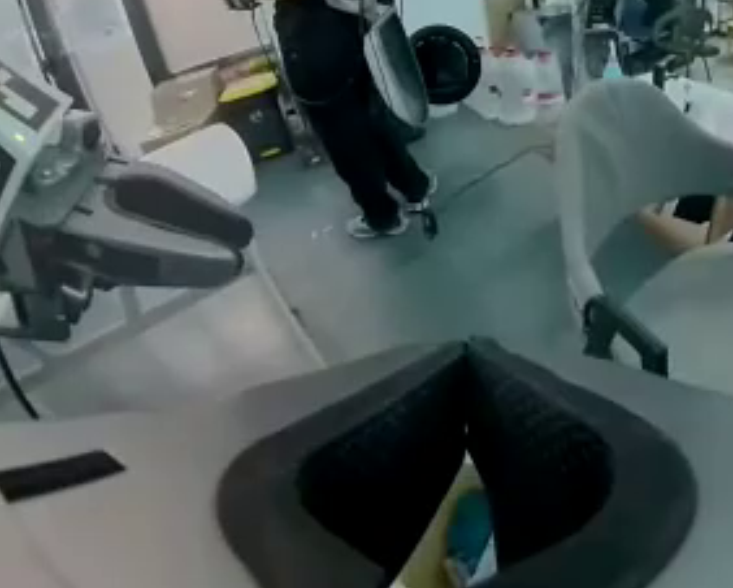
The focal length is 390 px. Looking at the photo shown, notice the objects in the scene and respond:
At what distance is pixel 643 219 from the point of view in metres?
1.323

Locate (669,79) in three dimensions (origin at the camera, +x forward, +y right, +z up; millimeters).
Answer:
(862, 942, 618)

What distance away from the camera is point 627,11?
7.868 feet

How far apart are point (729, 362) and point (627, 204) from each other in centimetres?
33.7

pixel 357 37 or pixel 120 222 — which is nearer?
pixel 120 222

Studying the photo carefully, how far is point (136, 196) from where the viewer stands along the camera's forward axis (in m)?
0.264

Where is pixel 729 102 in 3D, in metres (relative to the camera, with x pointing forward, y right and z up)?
(0.721, 1.024, 0.470)

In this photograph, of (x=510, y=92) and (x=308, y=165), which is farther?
(x=308, y=165)

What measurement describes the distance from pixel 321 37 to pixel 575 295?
1.126 metres

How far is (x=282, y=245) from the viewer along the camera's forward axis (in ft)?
6.500

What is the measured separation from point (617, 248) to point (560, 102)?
156.2 cm

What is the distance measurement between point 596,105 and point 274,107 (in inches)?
97.44

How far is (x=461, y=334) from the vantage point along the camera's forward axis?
1305 millimetres

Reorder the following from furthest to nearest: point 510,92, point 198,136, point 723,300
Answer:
point 510,92 → point 198,136 → point 723,300

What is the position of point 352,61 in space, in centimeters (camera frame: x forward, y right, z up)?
(119.1, -8.2, 76.6)

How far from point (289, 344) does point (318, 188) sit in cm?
117.6

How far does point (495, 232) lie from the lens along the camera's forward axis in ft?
5.166

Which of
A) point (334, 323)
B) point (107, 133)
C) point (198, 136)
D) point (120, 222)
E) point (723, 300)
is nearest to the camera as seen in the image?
point (120, 222)

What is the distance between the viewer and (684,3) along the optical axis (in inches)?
80.09

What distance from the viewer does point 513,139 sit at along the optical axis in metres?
2.085

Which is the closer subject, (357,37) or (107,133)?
(357,37)

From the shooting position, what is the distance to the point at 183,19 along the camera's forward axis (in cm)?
256.2

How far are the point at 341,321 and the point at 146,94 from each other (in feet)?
8.961
